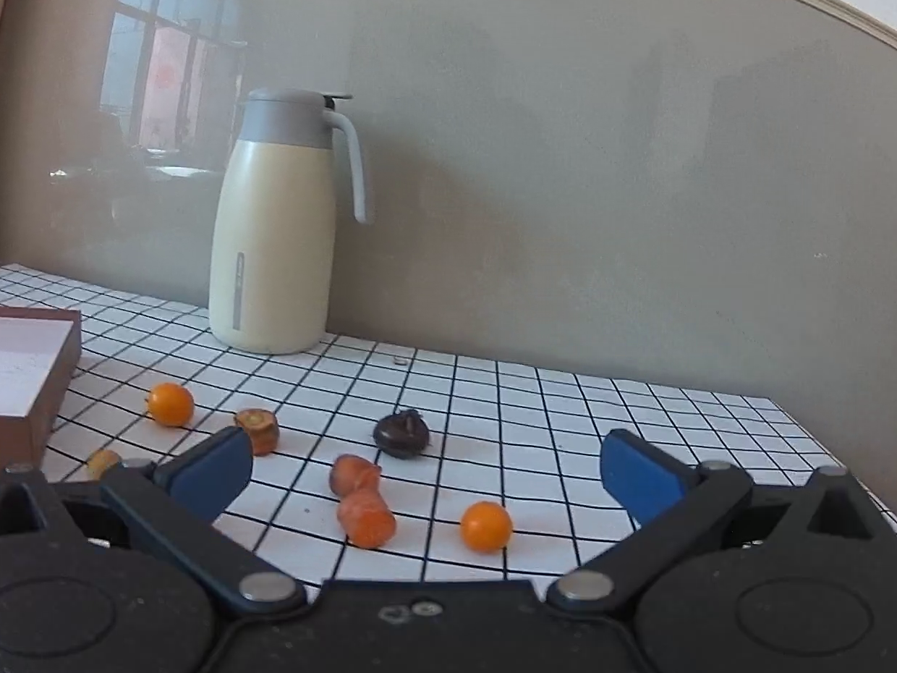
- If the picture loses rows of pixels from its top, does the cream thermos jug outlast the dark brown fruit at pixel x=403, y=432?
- no
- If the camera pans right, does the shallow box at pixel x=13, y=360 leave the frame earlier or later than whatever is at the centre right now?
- earlier
